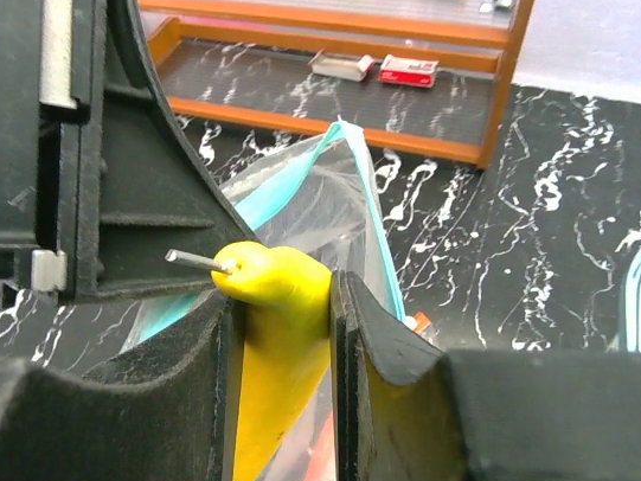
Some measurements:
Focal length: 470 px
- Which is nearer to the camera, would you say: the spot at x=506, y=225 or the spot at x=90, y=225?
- That's the spot at x=90, y=225.
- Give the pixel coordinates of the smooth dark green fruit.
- I'd need a view that shows the smooth dark green fruit, and this one doesn't.
